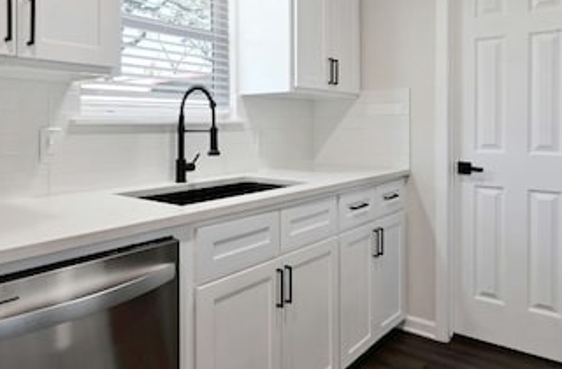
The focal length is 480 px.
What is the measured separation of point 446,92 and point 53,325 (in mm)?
2271

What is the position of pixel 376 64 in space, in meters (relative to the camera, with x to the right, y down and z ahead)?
(0.57, -0.74, 2.93)

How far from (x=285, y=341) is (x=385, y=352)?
1000 mm

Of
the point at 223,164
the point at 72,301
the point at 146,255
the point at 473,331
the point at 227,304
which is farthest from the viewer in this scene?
the point at 473,331

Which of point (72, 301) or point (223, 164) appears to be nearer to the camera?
point (72, 301)

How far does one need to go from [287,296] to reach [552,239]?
152 centimetres

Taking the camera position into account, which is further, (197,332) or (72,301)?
(197,332)

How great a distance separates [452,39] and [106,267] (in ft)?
7.37

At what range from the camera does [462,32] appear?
270 centimetres

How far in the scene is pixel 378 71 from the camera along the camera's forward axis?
293 centimetres

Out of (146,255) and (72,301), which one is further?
(146,255)

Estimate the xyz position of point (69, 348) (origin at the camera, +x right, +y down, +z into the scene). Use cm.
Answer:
(-49, 37, 114)

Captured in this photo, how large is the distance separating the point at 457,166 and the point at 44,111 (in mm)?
2162

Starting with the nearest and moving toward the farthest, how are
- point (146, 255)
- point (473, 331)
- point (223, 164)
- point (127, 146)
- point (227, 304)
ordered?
point (146, 255)
point (227, 304)
point (127, 146)
point (223, 164)
point (473, 331)

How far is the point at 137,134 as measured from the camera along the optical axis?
203 centimetres

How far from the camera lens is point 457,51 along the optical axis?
2.72 m

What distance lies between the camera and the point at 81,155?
1.81 metres

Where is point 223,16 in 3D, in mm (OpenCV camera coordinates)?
(-314, -915, 2521)

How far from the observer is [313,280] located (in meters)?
2.07

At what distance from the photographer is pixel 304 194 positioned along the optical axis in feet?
6.38

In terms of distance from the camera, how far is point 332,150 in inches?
122

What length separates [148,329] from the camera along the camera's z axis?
1.34 metres

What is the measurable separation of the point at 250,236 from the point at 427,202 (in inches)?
57.5
